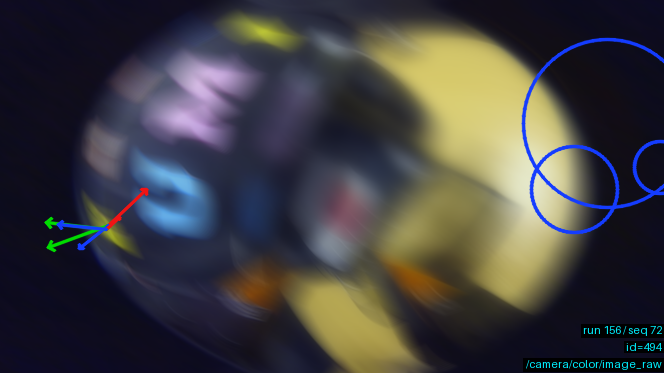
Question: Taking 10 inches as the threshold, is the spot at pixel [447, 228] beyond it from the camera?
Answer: No.

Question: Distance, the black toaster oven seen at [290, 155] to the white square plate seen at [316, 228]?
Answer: About 6.9 inches.

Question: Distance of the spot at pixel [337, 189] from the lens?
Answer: About 9.6 inches.

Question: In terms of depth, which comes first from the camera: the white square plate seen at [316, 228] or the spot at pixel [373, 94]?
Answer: The spot at pixel [373, 94].

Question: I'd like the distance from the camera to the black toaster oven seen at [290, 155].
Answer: About 5.0 inches.

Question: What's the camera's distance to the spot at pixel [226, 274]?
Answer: About 22.7 inches.

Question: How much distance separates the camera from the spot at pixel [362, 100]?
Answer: About 5.1 inches.

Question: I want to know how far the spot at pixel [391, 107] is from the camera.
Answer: About 5.9 inches.

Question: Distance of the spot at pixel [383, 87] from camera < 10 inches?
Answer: Yes.

